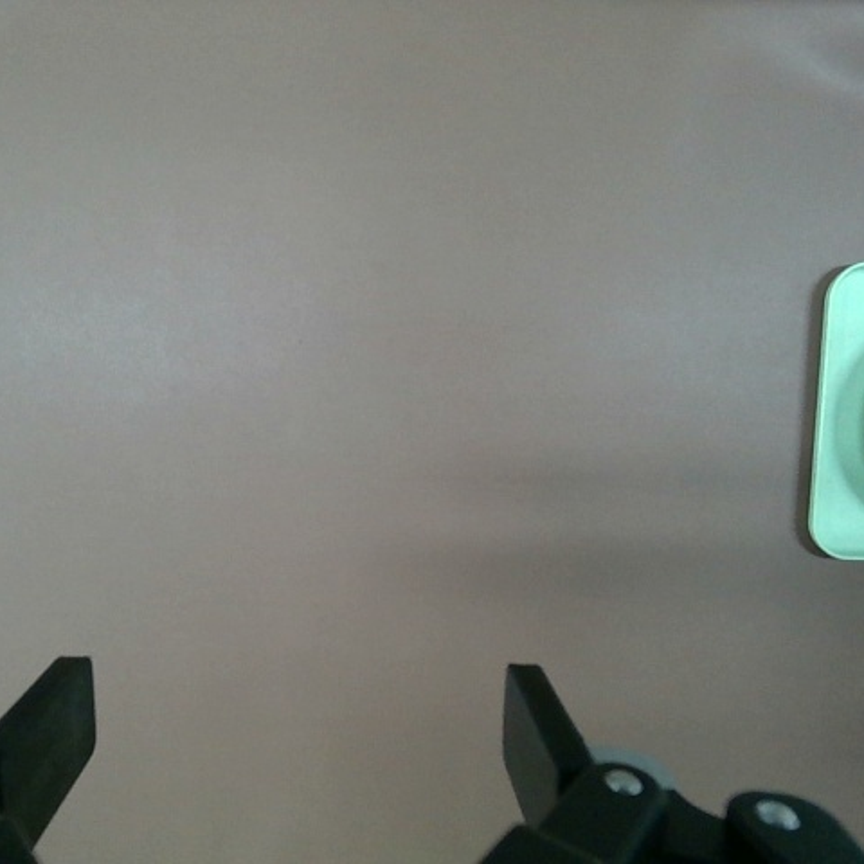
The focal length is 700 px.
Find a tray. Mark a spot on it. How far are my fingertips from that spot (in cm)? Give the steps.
Where the fingertips would meet: pixel (300, 703), depth ~ 16.4 cm
Tray: pixel (845, 414), depth ~ 62.0 cm
Forward = object depth - fingertip depth = 62.0 - 16.4 = 45.6 cm
Right of the fingertips ~ 46.0 cm
Down from the fingertips ~ -8.5 cm
Total distance = sqrt(forward**2 + right**2 + down**2) = sqrt(45.6**2 + 46.0**2 + (-8.5)**2) = 65.3 cm
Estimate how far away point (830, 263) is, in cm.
61.8
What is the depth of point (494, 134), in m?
0.615
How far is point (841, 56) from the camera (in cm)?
60.7
